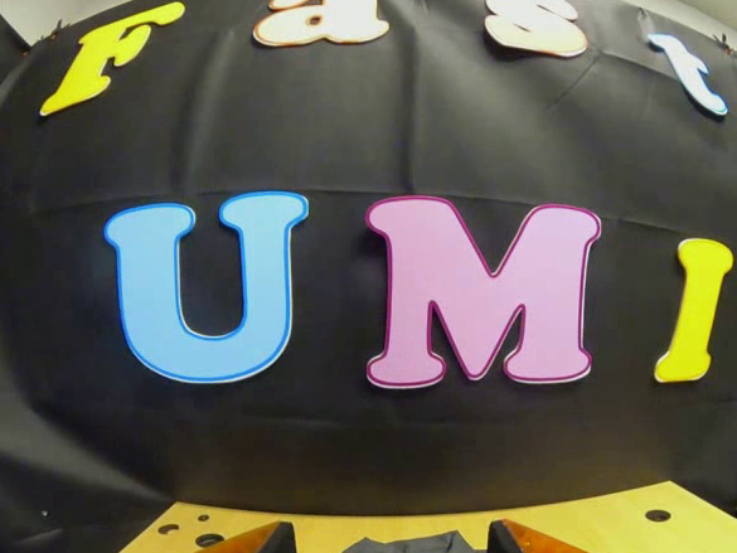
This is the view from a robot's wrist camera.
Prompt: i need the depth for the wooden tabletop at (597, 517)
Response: 0.531 meters

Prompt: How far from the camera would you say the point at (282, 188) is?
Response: 0.590 meters

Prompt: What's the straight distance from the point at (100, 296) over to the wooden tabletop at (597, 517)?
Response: 1.008 meters

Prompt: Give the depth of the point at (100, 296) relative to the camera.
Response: 0.584 meters

